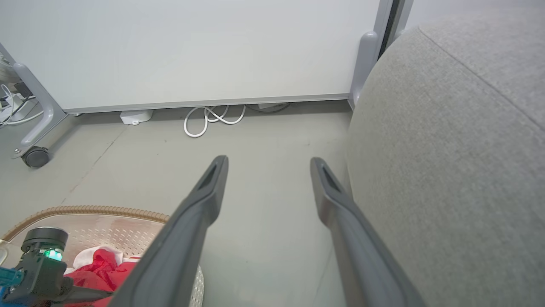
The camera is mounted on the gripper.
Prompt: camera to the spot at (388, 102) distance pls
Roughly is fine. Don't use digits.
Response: two hundred twenty-three millimetres

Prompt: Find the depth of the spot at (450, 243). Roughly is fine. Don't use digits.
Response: one hundred twenty-three millimetres

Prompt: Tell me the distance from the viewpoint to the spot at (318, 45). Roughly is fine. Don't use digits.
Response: five hundred three millimetres

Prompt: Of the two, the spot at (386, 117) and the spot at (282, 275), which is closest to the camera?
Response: the spot at (386, 117)

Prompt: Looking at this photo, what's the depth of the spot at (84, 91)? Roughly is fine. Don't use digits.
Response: six hundred nine millimetres

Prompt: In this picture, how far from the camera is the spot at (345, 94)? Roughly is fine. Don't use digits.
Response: six hundred three millimetres

